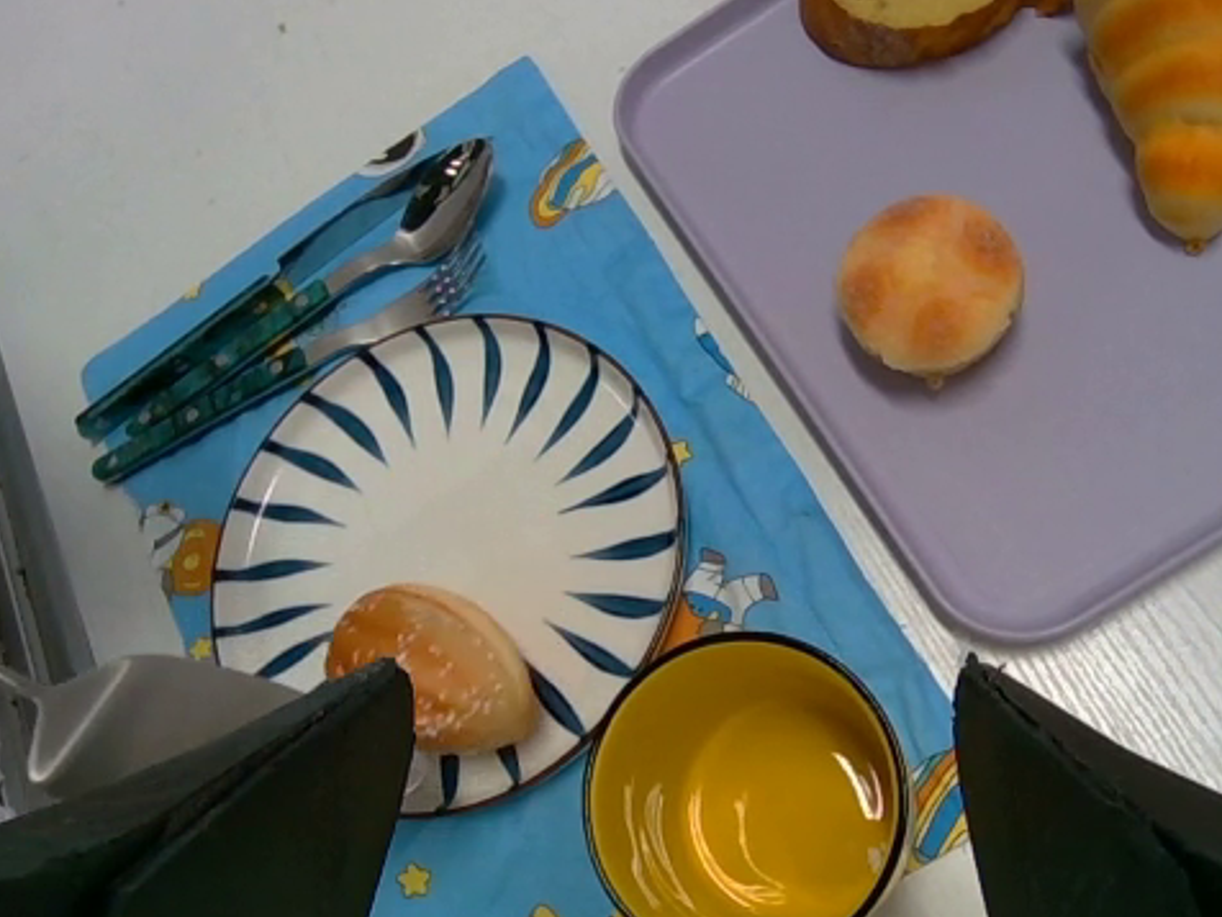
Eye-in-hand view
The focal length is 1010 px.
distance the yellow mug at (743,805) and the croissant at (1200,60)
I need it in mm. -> approximately 295 mm
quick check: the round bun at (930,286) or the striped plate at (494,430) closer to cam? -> the round bun
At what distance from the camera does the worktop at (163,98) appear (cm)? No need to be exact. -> approximately 53 cm
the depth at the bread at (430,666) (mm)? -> approximately 342 mm
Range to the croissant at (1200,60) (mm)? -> approximately 338 mm
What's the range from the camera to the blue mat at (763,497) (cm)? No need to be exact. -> approximately 37 cm
